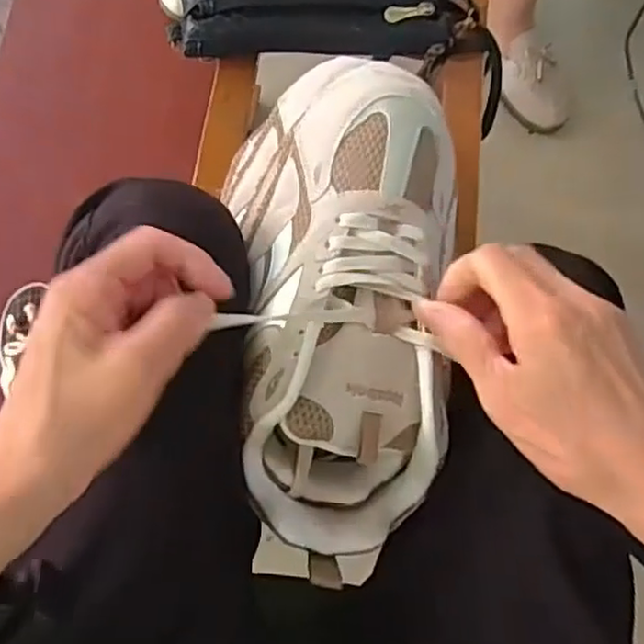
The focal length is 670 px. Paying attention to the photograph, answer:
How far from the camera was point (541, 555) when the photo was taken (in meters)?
0.358

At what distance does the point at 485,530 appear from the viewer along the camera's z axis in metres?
0.379

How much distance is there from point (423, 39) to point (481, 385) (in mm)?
319

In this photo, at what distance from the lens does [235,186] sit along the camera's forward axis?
45.4 centimetres

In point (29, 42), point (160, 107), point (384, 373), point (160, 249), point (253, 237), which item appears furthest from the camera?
point (160, 107)

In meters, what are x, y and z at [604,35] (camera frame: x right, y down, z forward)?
(0.383, -0.394, 0.920)

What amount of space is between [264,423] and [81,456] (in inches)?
4.25

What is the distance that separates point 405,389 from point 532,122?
67.7cm

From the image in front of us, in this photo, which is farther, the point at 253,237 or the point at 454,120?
the point at 454,120

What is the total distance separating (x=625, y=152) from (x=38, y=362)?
0.914 m

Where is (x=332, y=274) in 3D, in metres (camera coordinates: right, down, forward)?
(0.004, -0.026, 0.352)

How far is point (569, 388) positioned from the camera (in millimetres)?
291

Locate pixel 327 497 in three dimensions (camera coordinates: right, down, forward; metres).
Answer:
(0.002, 0.094, 0.378)

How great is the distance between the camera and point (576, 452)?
0.967ft

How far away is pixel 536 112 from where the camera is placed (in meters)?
0.907

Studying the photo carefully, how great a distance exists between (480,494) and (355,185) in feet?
0.592

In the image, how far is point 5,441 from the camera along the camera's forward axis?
248mm

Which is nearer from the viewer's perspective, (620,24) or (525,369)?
(525,369)

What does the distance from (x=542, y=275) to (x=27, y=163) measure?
28.66 inches

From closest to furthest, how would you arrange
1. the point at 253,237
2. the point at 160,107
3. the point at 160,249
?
the point at 160,249, the point at 253,237, the point at 160,107

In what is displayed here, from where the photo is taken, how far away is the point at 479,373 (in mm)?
320

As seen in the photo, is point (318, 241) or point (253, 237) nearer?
point (318, 241)

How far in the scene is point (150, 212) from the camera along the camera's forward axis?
35.6 cm
